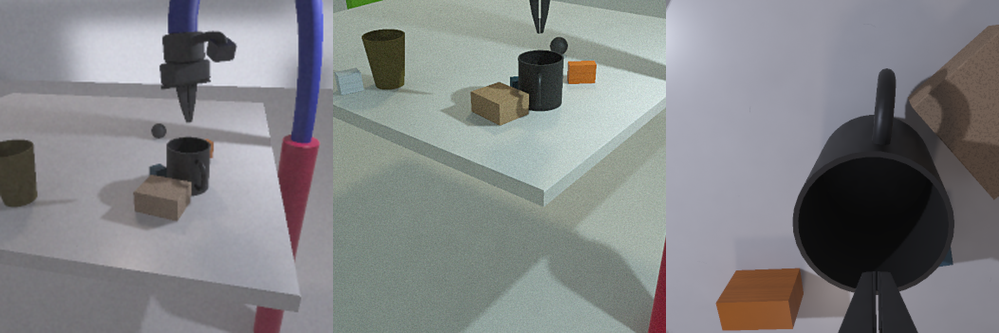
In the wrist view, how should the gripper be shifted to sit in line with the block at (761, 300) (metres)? 0.084 metres to the left and 0.109 metres down to line up with the block at (761, 300).
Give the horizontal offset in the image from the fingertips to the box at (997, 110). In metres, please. From here, 0.074 metres to the right.
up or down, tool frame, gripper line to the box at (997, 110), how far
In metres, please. Estimate: 0.036 metres up.
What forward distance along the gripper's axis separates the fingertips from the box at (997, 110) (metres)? Approximately 0.100 metres.
